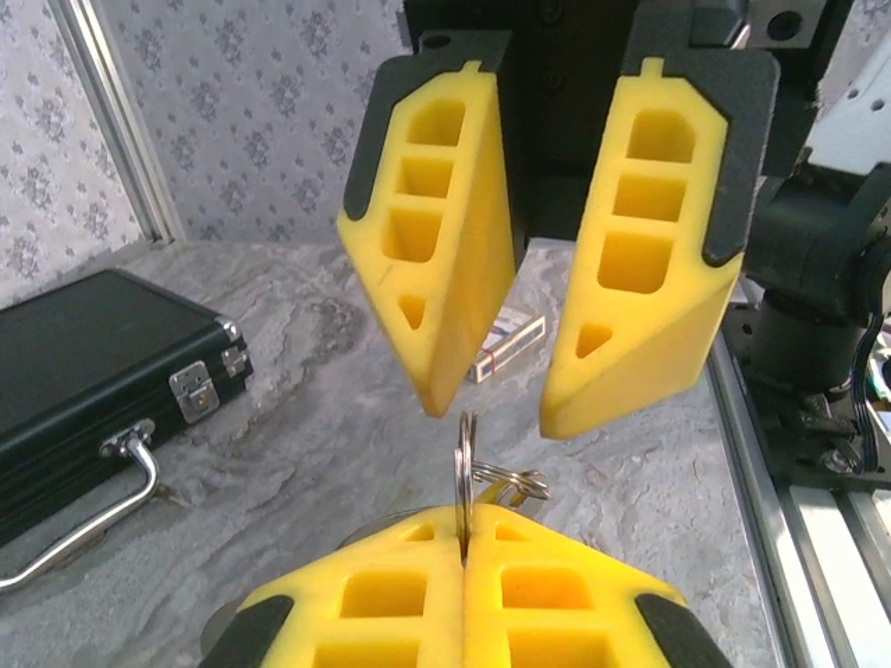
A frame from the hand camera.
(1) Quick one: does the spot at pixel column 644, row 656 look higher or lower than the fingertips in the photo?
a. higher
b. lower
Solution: b. lower
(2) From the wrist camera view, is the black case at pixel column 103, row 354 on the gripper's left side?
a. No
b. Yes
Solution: b. Yes
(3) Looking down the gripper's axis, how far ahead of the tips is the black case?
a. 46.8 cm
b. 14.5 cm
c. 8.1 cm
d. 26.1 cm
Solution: d. 26.1 cm
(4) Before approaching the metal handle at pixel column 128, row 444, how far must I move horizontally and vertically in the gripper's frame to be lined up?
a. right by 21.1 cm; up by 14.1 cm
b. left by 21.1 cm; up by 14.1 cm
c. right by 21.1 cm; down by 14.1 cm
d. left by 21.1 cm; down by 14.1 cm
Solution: d. left by 21.1 cm; down by 14.1 cm
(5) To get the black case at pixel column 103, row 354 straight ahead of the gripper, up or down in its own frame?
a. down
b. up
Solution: a. down
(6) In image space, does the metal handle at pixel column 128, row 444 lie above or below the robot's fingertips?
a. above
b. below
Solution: a. above
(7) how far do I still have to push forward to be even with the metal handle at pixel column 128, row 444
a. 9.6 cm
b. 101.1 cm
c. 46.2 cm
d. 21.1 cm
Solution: d. 21.1 cm
